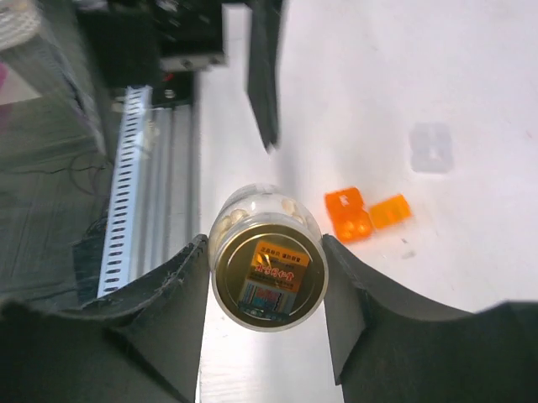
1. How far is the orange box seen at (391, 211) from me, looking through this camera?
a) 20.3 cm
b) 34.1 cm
b)
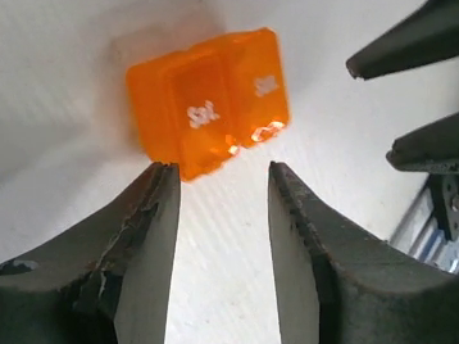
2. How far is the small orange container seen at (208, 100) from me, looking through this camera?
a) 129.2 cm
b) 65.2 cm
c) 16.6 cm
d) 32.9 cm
c)
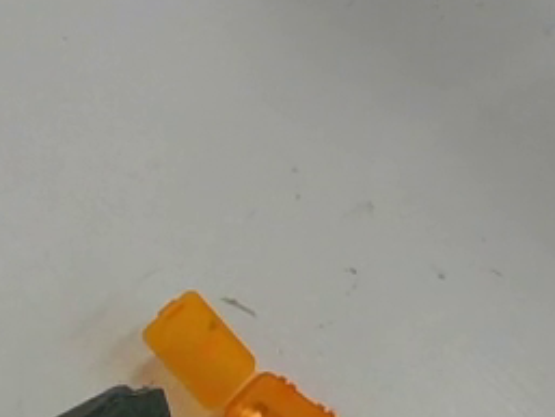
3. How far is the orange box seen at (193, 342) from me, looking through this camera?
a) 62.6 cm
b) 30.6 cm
b)
